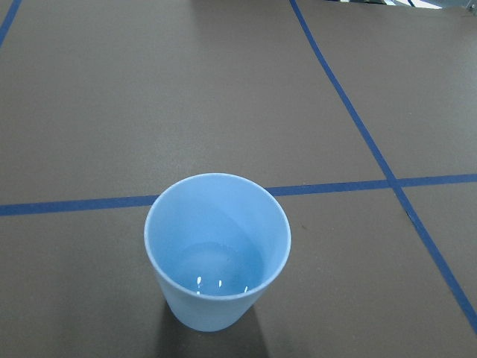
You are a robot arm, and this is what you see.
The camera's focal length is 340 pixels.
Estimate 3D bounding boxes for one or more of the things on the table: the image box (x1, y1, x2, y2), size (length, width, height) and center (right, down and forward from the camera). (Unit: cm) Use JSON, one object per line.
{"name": "light blue plastic cup", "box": [145, 173, 291, 331], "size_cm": [7.5, 7.5, 8.6], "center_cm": [-1.6, 5.2, 21.2]}

